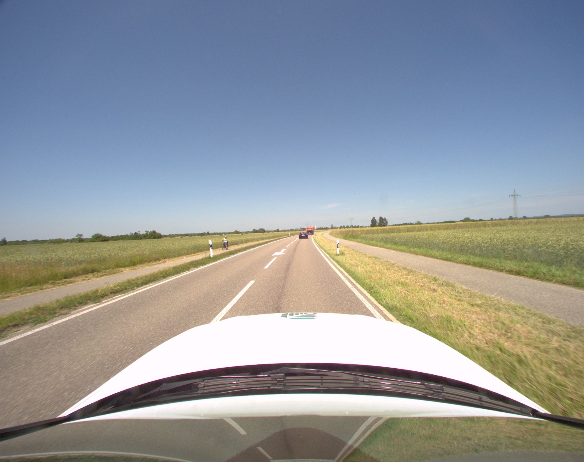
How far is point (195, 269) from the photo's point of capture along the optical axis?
8.96m

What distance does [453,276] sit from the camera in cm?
730

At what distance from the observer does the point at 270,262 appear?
1072cm

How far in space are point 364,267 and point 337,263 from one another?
200 centimetres

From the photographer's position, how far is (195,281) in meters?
6.76

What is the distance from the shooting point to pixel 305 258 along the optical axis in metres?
11.8

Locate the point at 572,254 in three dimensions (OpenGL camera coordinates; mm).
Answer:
(9433, -830, -7467)

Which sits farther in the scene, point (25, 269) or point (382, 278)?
point (25, 269)

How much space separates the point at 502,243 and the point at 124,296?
14.9m

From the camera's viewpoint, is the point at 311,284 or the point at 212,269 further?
the point at 212,269

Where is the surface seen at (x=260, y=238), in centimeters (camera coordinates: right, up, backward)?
(-899, -207, -5498)

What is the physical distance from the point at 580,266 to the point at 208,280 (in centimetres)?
1182

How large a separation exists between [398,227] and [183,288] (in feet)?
146

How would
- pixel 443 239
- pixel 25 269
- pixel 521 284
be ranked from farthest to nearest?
pixel 443 239, pixel 25 269, pixel 521 284

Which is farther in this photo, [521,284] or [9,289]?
[9,289]

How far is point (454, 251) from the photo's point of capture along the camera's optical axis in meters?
12.3

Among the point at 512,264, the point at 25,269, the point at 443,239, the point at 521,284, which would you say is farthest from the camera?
the point at 443,239

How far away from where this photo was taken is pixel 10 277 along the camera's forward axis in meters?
9.06

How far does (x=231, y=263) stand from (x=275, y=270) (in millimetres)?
3156

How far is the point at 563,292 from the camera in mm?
5230

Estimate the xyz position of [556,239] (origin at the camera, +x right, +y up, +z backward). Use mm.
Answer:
(11798, -455, -9883)

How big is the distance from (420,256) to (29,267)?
19163 millimetres

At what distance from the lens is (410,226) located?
40.9 m
